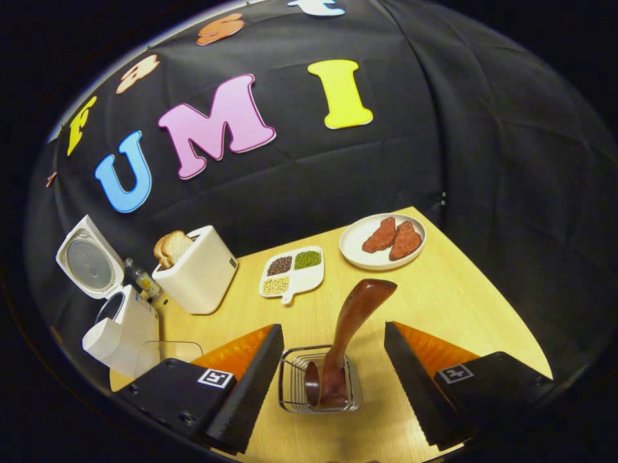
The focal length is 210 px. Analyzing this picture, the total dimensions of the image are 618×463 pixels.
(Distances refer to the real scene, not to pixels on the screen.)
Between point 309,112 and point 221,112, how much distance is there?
28.2 cm

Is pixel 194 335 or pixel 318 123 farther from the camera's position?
pixel 318 123

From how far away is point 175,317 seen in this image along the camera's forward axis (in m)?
0.463

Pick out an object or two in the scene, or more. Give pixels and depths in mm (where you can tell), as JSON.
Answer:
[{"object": "spoon", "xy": [361, 305], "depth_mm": 122}, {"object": "wire holder", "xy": [318, 379]}, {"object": "table", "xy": [466, 308], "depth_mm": 230}]

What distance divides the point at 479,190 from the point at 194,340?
99.8cm

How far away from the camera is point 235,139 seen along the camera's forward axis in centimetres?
55.9

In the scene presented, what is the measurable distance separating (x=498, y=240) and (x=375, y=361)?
660 millimetres

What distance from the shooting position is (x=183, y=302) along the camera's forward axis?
415 mm

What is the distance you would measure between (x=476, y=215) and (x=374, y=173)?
0.429 metres

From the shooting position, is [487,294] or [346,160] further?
[346,160]

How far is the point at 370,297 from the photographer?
0.388 ft

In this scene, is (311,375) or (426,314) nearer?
(311,375)

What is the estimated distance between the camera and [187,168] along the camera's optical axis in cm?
57.5

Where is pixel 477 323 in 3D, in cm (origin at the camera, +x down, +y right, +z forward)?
(15.5, 24.5, 19.8)

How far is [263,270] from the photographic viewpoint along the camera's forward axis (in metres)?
0.540

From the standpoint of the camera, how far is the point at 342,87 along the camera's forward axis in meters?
0.512

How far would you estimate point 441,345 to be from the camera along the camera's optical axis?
0.273 ft

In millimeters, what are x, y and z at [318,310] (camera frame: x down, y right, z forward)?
(166, 15, 358)
